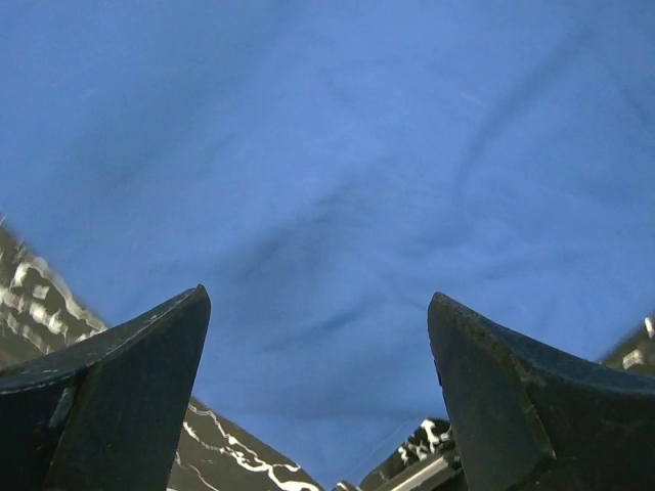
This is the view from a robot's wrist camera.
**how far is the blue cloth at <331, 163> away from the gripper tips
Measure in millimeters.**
The blue cloth at <331, 163> is 137mm away.

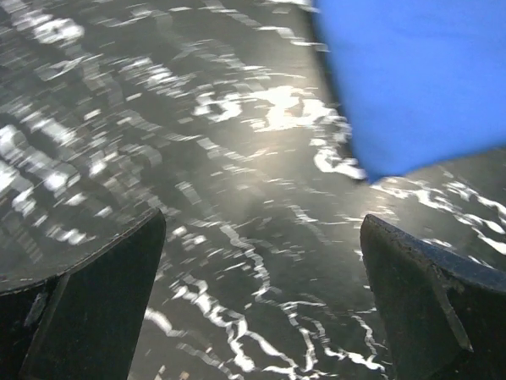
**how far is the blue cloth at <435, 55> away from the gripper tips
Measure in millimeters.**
The blue cloth at <435, 55> is 199mm away.

